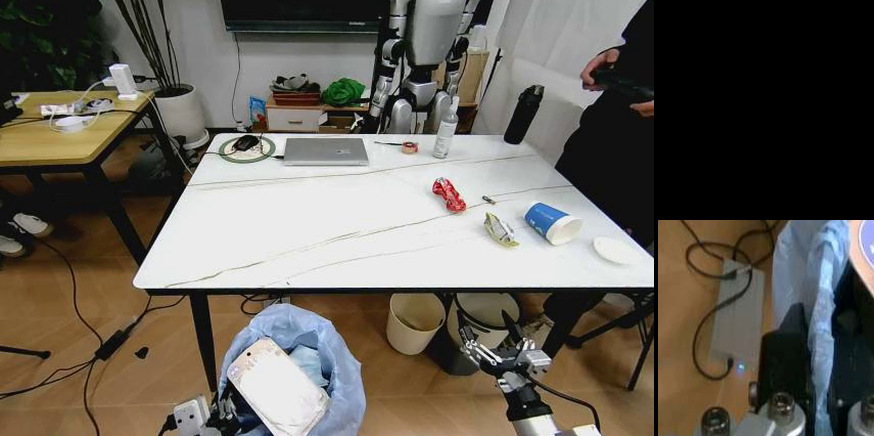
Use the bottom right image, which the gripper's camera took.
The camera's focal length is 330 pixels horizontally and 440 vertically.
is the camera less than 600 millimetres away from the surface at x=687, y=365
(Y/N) N.
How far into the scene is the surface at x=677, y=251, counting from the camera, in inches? 38.8
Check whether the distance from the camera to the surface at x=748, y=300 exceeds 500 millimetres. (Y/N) Y.
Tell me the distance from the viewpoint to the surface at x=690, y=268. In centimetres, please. 97.4
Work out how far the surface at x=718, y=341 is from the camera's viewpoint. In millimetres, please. 867
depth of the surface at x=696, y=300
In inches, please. 36.7
